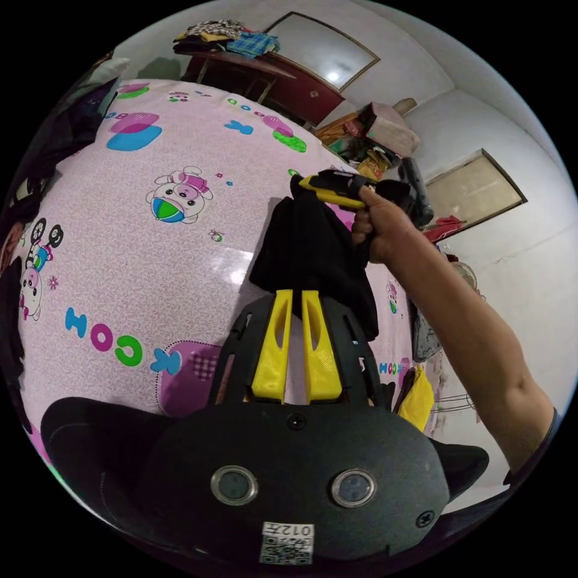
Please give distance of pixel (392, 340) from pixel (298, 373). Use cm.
48.2

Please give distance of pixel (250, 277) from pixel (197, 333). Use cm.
13.7

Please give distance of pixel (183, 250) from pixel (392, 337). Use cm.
73.5

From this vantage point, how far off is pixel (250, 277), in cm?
30.9

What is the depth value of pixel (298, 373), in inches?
12.9

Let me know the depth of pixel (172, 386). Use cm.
19.9

